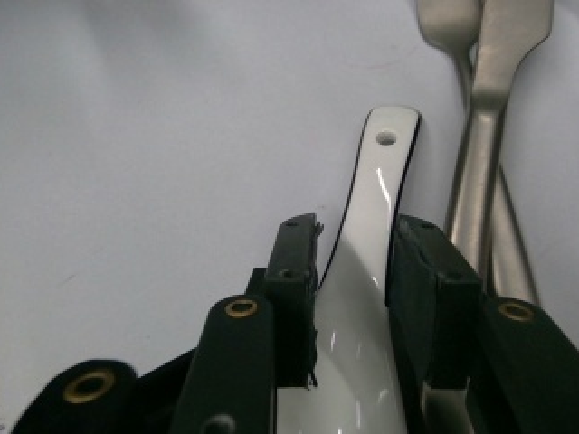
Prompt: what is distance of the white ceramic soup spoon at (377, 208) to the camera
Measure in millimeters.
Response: That's 91 mm.

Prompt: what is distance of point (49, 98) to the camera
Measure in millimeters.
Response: That's 177 mm.

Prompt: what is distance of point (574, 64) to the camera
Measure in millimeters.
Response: That's 123 mm.

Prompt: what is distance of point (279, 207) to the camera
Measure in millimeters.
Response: That's 129 mm.

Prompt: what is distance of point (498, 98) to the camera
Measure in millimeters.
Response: That's 110 mm.

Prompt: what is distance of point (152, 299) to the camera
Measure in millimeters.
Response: That's 127 mm.

